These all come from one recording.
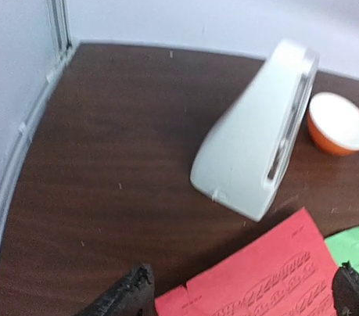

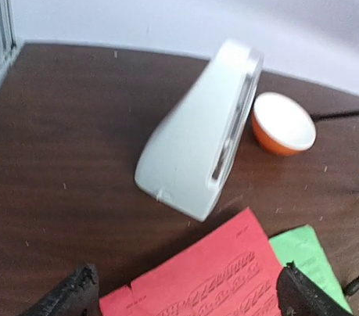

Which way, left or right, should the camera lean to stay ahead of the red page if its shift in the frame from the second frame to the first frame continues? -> right
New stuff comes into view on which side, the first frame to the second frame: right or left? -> right
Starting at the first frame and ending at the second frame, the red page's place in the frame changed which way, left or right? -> left
